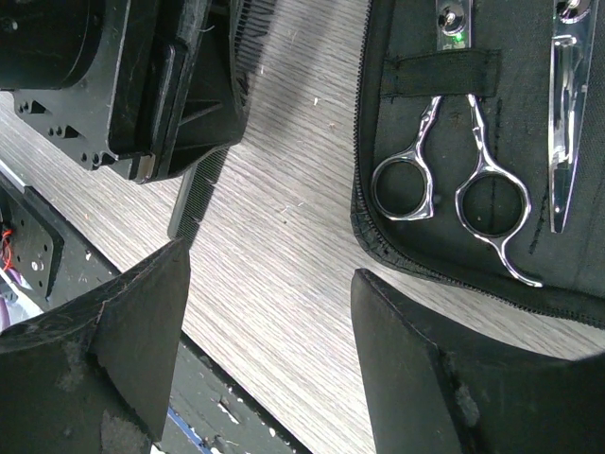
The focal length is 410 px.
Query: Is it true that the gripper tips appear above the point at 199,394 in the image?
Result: Yes.
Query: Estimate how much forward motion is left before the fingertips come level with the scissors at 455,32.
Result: Looks like 0.063 m.
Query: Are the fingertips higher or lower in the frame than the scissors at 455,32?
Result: In the frame, the fingertips appear lower than the scissors at 455,32.
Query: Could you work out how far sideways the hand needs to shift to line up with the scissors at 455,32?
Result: It's 0.067 m right.
